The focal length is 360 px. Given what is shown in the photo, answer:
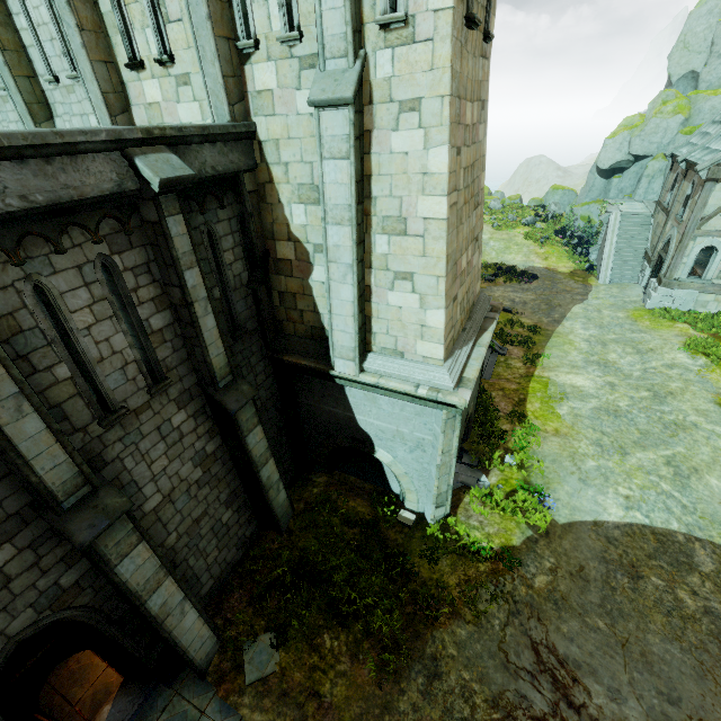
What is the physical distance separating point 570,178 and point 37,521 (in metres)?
94.5

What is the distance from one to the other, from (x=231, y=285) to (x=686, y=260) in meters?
24.2

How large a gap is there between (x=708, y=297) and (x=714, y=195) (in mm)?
5468

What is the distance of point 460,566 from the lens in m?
9.53

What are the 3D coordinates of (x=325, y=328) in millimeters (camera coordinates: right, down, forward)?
(-891, -806, 9055)

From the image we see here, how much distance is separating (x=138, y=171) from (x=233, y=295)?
316cm

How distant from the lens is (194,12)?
20.8 feet

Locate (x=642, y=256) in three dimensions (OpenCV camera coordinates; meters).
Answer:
(19.78, -7.30, 25.27)

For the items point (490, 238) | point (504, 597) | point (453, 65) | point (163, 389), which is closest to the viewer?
point (453, 65)

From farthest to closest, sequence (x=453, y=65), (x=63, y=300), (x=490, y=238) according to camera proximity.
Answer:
(x=490, y=238)
(x=453, y=65)
(x=63, y=300)

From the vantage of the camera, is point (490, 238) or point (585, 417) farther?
point (490, 238)

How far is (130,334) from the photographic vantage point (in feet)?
21.7

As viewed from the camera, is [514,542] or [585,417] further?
[585,417]

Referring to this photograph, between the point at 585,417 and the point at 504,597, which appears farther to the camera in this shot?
the point at 585,417

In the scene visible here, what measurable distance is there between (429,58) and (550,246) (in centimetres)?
3035

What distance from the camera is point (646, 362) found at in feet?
56.2

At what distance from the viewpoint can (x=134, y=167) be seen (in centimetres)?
541

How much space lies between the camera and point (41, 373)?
525cm

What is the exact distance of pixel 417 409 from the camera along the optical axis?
8789mm

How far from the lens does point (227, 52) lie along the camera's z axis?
6.73 m

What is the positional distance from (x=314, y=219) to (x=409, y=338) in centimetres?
333

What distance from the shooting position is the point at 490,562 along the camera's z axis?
9578 mm

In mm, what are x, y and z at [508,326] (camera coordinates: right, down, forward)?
(8572, -1988, 20859)
